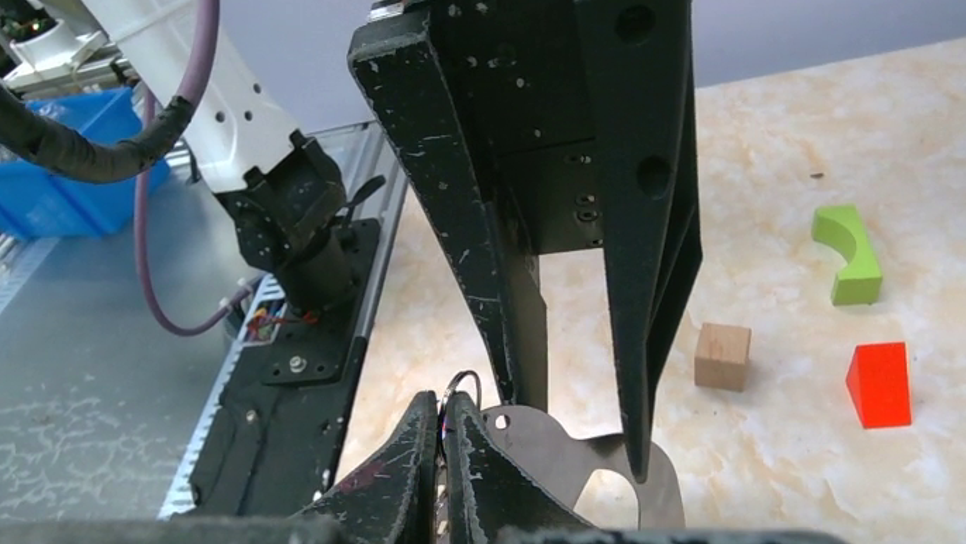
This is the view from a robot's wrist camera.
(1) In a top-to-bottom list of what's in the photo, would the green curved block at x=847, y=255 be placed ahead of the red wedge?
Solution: Yes
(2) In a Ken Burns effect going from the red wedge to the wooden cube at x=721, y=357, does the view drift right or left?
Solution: Left
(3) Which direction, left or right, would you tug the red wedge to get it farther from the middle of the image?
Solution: Right
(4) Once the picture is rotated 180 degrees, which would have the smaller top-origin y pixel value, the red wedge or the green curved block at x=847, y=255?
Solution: The red wedge
